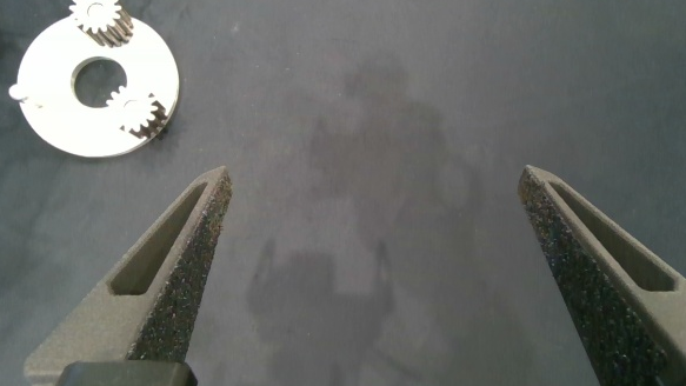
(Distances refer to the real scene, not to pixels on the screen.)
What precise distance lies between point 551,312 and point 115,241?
16.05 inches

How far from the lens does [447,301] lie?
0.355 meters

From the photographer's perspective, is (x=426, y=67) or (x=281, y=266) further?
(x=426, y=67)

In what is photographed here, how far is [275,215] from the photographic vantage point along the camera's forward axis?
0.351 m

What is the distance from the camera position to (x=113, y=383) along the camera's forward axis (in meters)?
0.061

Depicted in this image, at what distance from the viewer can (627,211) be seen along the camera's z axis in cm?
38.4

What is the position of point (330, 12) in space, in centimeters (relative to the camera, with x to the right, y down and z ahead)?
(-1.3, -18.0, 38.2)

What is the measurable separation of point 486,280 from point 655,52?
1.016 ft

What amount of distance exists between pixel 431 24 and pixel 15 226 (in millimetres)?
431

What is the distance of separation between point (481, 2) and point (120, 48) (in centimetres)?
36.0

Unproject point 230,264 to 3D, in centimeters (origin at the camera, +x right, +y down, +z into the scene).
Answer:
(-10.2, 6.4, 34.2)

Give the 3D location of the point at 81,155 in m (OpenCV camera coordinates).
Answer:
(-0.237, -0.034, 0.342)

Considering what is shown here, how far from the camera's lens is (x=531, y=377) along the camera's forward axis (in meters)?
0.354

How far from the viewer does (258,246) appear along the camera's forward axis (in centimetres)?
34.6

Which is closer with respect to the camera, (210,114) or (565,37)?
(210,114)

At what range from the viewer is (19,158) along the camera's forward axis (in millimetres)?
336

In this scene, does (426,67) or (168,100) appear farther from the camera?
(426,67)

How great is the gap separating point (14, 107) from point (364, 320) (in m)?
0.371

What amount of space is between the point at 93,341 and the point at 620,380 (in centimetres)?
10.4

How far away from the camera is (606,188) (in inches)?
15.14

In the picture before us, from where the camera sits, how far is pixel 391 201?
0.363 metres
